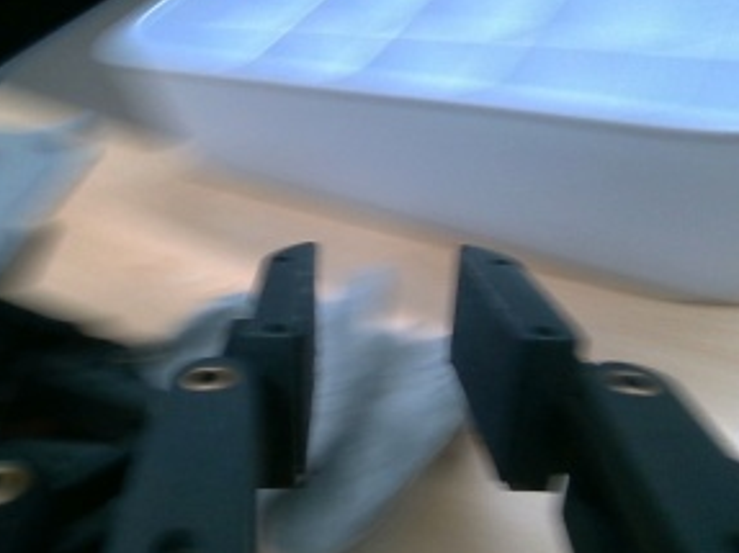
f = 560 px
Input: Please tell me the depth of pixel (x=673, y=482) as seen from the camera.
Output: 5.5 cm
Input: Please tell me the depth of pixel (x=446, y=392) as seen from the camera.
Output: 18.2 cm
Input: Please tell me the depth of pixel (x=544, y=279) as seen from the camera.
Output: 21.8 cm
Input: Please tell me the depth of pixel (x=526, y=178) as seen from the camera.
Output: 19.4 cm
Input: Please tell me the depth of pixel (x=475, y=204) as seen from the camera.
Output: 21.6 cm
